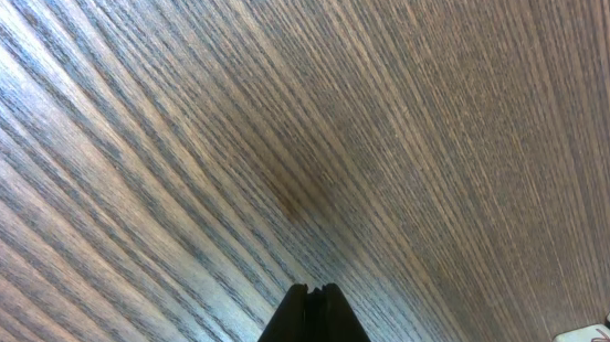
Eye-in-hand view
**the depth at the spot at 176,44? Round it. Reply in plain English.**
Judging by eye, the spot at 176,44 is 0.08 m from the camera.

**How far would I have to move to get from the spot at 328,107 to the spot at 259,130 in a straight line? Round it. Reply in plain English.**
Taking depth into account, the spot at 328,107 and the spot at 259,130 are 0.02 m apart.

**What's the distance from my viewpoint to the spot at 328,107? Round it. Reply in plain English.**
The spot at 328,107 is at a depth of 0.10 m.

